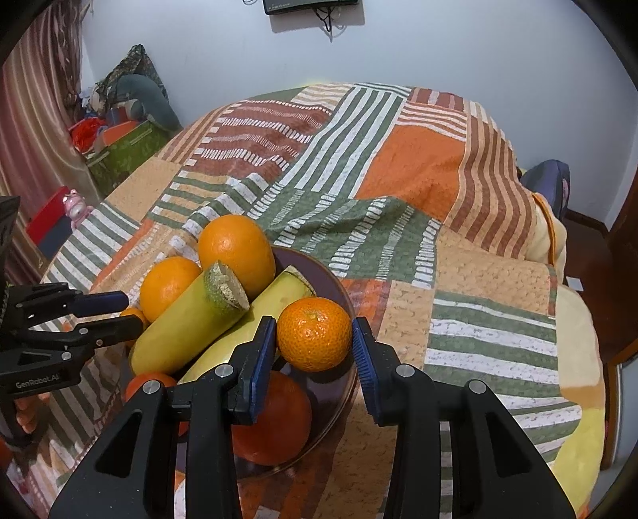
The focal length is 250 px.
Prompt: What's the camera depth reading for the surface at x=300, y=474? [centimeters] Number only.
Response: 10.2

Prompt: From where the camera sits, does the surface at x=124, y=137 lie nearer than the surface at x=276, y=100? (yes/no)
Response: no

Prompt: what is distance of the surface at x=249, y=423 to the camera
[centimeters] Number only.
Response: 6.4

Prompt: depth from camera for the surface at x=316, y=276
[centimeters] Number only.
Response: 18.0

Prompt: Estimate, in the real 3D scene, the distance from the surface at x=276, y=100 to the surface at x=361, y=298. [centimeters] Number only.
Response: 38.9

